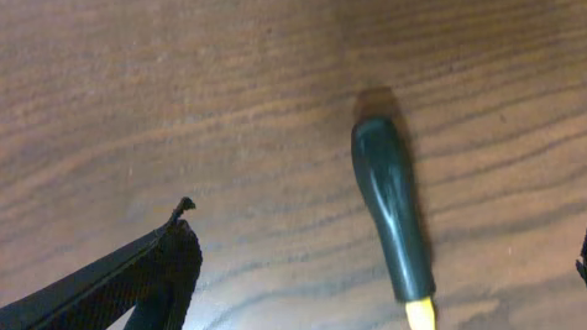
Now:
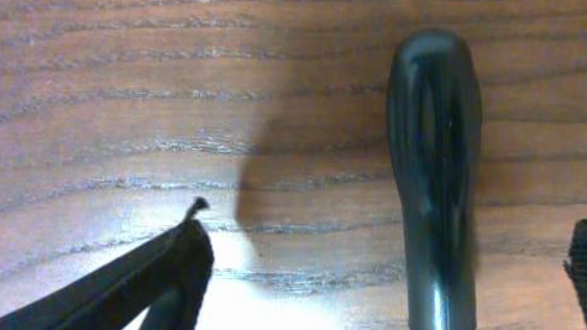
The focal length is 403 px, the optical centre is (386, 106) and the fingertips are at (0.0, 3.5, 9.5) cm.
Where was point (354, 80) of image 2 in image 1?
[330, 153]
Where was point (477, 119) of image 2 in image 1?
[407, 164]
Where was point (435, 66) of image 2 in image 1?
[374, 137]
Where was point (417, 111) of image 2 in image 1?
[370, 166]
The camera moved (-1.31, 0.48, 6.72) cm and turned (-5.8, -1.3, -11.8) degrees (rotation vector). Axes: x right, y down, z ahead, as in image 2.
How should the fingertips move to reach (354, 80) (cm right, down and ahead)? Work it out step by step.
In image 1: (330, 153)
Lens distortion: small
Corrected for the turn = (330, 153) rotated by (5.8, 1.3, 11.8) degrees = (335, 101)
Disparity in y = 101 - 80 = 21 px
Pixels from centre = 101 - 106 = -5 px
Depth = (focal length * move down - pixels from centre * move ahead) / disparity = (403 * 0.48 - (-5) * 6.72) / 21 = (193.44 - (-33.6)) / 21 = 227.04 / 21 = 10.8 cm
Right of the camera = (x - centre x) * depth / focal length = (354 - 386) * 10.8 / 403 = -0.9 cm
Down from the camera = (y - centre y) * depth / focal length = (80 - 106) * 10.8 / 403 = -0.7 cm
From the fingertips = (right, down, depth) - fingertips = (-0.9, -0.7, 10.8) - (0.0, 3.5, 9.5) = (-0.9, -4.2, 1.3) cm
Between the fingers? no
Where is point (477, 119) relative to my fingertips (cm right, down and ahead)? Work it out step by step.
In image 1: (407, 164)
Lens distortion: small
Corrected for the turn = (407, 164) rotated by (5.8, 1.3, 11.8) degrees = (408, 127)
Disparity in x = 408 - 477 = -69 px
Pixels from centre = 408 - 386 = 22 px
Depth = (focal length * move right - pixels from centre * move ahead) / disparity = (403 * (-1.31) - 22 * 6.72) / (-69) = (-527.93 - 147.84) / (-69) = -675.77 / (-69) = 9.8 cm
Right of the camera = (x - centre x) * depth / focal length = (477 - 386) * 9.8 / 403 = 2.2 cm
Down from the camera = (y - centre y) * depth / focal length = (119 - 106) * 9.8 / 403 = 0.3 cm
From the fingertips = (right, down, depth) - fingertips = (2.2, 0.3, 9.8) - (0.0, 3.5, 9.5) = (2.2, -3.2, 0.3) cm
Between the fingers? no
